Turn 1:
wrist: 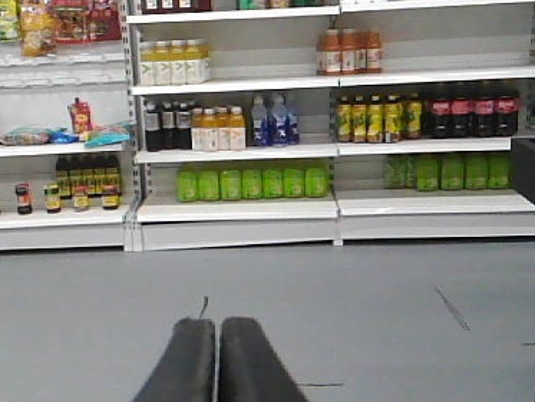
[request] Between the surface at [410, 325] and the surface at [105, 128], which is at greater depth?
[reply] The surface at [105, 128]
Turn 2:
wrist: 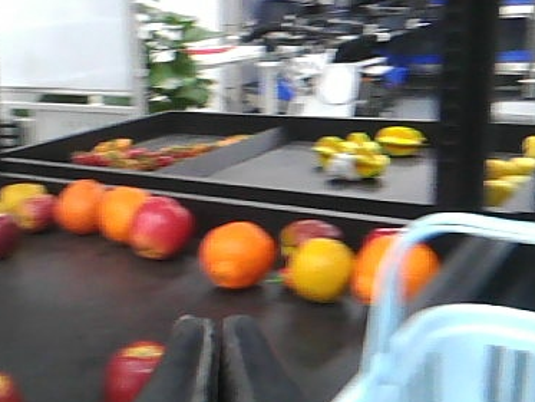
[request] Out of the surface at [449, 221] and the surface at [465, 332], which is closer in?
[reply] The surface at [449, 221]
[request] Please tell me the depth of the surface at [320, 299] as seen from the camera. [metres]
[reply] About 0.90 m
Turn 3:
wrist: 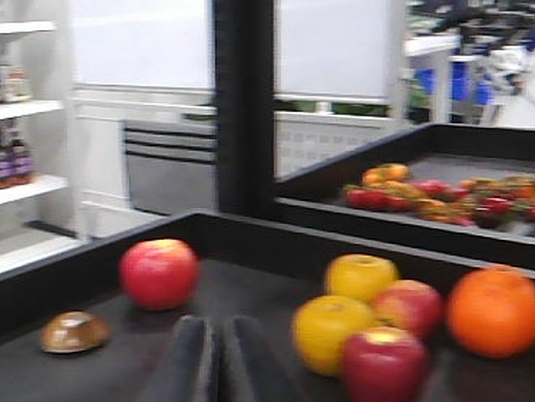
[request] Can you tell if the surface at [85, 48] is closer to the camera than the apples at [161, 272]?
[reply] No
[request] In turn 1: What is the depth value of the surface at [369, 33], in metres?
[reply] About 3.10 m
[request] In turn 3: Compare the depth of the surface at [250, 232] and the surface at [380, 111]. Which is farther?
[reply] The surface at [380, 111]
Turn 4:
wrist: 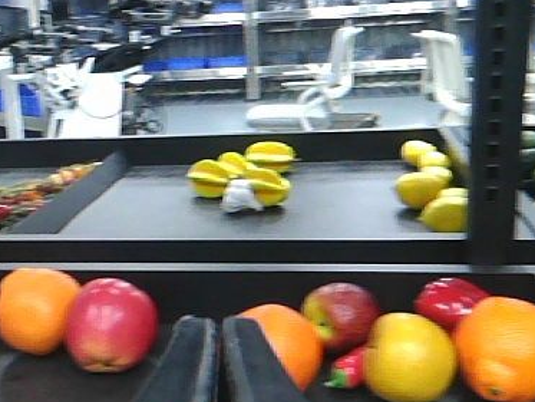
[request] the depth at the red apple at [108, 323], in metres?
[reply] About 0.70 m
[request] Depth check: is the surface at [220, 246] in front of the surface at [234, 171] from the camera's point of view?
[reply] Yes
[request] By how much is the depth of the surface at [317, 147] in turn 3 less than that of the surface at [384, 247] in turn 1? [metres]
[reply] 1.23 m
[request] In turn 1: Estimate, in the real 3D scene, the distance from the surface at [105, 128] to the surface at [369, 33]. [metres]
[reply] About 1.26 m
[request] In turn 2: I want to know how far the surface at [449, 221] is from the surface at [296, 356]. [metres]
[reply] About 0.41 m
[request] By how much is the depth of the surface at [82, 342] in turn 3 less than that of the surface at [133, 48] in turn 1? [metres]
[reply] 2.42 m
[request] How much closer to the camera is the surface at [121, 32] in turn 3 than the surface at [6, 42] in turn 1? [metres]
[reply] 1.05 m
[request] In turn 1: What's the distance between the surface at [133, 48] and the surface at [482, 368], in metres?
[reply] About 2.04 m
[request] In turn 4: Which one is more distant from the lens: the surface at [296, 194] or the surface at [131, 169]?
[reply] The surface at [131, 169]
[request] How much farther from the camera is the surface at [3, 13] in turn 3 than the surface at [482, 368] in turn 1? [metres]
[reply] 0.76 m
